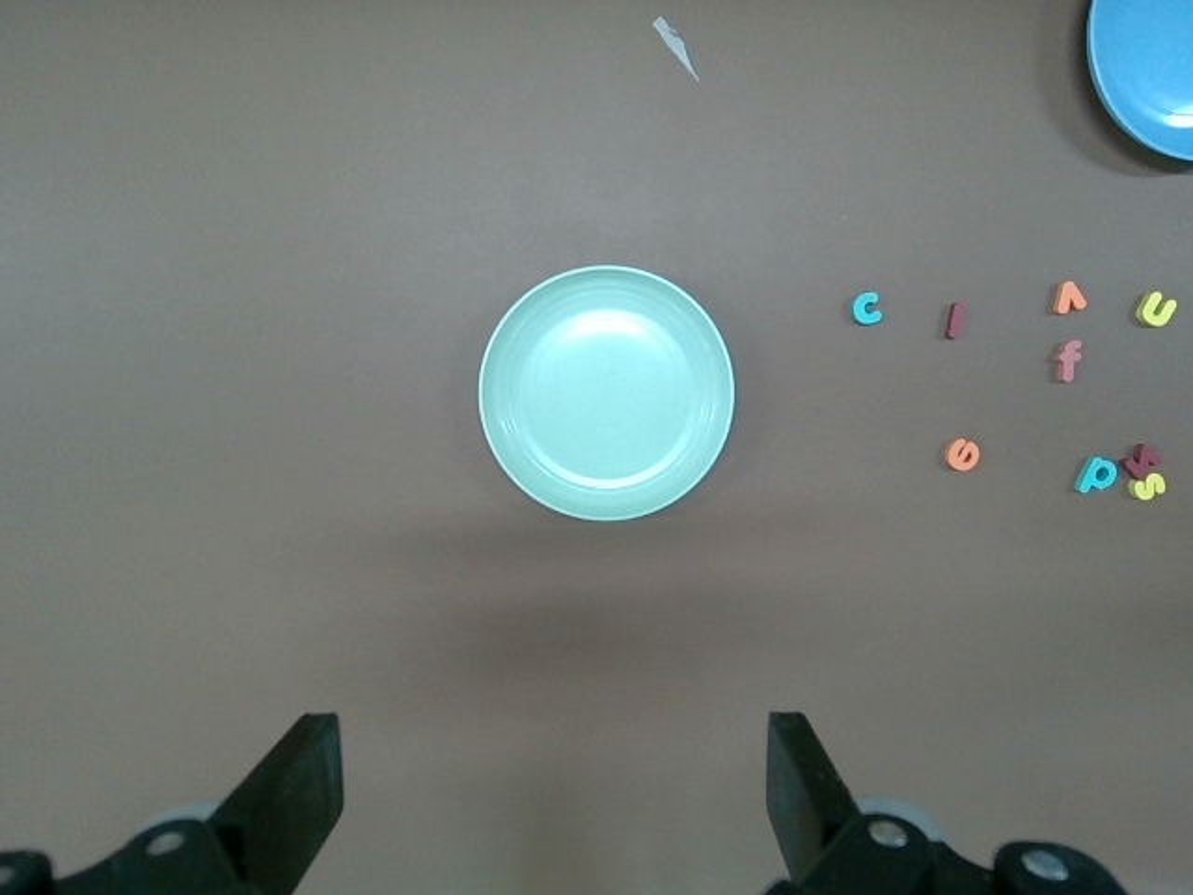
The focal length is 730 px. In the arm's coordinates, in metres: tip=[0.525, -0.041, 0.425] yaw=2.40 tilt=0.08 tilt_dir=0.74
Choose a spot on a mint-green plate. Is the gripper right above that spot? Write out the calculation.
Mint-green plate: pixel (606, 371)
Where the gripper would land: (593, 443)
Error right in the image ≈ 0.012 m
Error up in the image ≈ 0.057 m
Image right, in the arm's axes = (cos(yaw), sin(yaw)) = (cos(2.40), sin(2.40)) = (-0.737, 0.675)
Image up, in the arm's axes = (-sin(yaw), cos(yaw)) = (-0.675, -0.737)
Move = error right · image right + error up · image up = 0.012 · (-0.737, 0.675) + 0.057 · (-0.675, -0.737) = (-0.047, -0.034) m
Goal = tip + move = (0.525, -0.041) + (-0.047, -0.034) = (0.478, -0.075) m
Distance to move = √((-0.047)² + (-0.034)²) = 0.058 m
Lined up (within 0.02 m)? 0.058 ≥ 0.02, so no
